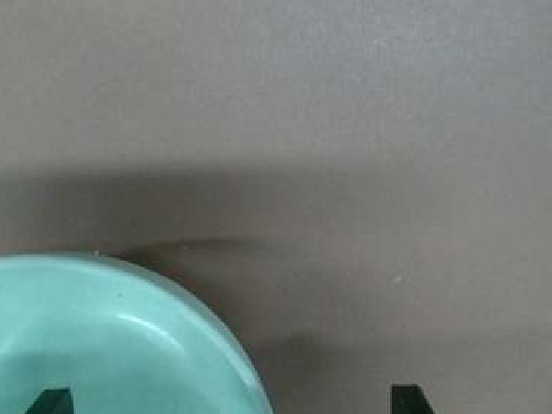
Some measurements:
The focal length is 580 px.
### Please tell me the depth of the bowl at pixel x=117, y=382 as seen from the camera. In inches, please. Tell me briefly.
Roughly 8.1 inches from the viewpoint.

### Guess how far point x=132, y=255 is from the lens. In inches, please. Answer in a sentence.
It's roughly 8.1 inches from the lens.

### Please verify whether the lens is less than 6 inches from point x=140, y=270. Write 1 for yes and 0 for no.
0

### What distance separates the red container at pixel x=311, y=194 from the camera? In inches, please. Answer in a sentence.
I can't see the red container here.

